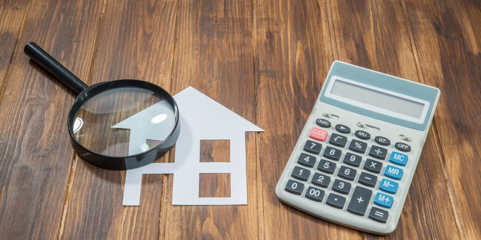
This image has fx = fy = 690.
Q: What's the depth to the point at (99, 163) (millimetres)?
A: about 574 mm
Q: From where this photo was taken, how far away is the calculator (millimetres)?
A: about 575 mm
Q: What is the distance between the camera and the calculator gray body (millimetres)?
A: about 592 mm
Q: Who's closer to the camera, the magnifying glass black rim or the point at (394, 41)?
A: the magnifying glass black rim
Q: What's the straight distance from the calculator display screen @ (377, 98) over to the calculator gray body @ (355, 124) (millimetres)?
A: about 33 mm
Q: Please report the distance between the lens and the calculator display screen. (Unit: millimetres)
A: about 604 mm
